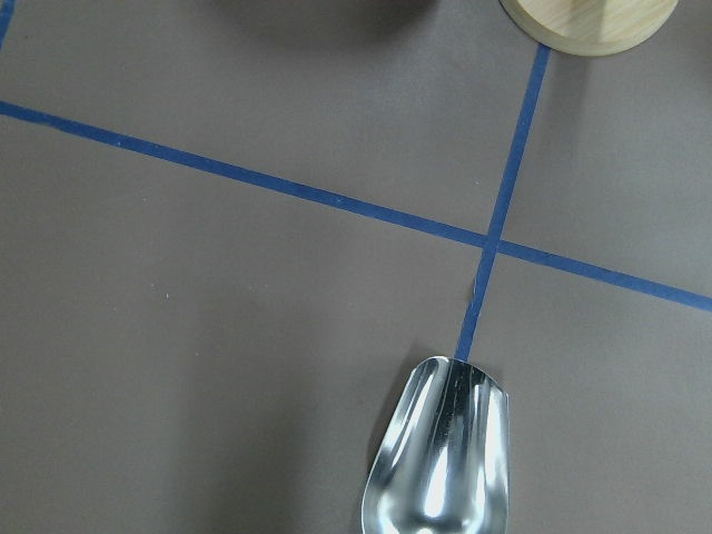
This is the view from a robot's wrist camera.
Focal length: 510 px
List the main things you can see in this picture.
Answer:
Metal scoop, round wooden object, blue lines, grey surface
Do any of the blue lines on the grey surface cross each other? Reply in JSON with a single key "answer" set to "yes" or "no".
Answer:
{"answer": "yes"}
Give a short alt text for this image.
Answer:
Shiny scoop on a grey surface with blue lines
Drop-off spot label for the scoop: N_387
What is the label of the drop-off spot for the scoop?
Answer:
The scoop's drop-off spot is labelled N_387.
how far away is the metal scoop at pixel 439,463 from the camera in this shot
Report lengths in cm. Tell me briefly.
Answer:
35.1 cm or so.
